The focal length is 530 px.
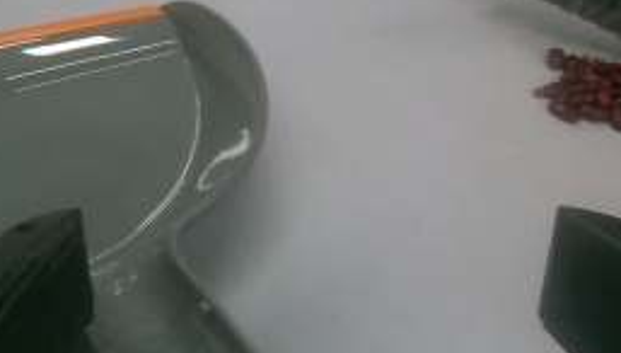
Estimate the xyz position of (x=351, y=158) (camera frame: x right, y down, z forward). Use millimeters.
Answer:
(16, -7, 214)

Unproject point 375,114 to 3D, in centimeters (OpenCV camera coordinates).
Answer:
(2.8, -2.7, 23.8)

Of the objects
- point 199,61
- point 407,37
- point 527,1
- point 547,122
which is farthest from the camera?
point 527,1

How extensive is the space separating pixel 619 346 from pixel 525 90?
219 millimetres

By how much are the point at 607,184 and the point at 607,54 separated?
0.404 feet

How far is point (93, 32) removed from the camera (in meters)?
0.225

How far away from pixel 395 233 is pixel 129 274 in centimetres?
11.2

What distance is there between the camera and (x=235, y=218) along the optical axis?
7.10 inches

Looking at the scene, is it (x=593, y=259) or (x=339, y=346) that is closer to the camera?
(x=593, y=259)

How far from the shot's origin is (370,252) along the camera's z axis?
0.602 ft

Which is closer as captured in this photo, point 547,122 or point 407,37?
point 547,122

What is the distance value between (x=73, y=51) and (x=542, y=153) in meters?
0.209

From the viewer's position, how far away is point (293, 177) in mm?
200

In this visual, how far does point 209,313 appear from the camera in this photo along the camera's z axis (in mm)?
101

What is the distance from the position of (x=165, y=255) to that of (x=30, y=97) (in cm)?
12.4

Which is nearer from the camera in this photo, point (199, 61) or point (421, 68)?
point (199, 61)

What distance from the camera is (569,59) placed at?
0.306 m

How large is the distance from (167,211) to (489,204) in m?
0.125

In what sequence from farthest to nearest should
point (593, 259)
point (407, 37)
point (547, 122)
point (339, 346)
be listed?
1. point (407, 37)
2. point (547, 122)
3. point (339, 346)
4. point (593, 259)

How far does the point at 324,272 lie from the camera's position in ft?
0.570

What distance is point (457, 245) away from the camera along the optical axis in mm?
195

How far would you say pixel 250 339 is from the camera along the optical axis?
0.150 meters

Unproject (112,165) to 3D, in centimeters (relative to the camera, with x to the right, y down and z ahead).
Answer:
(-7.1, -0.4, 18.3)
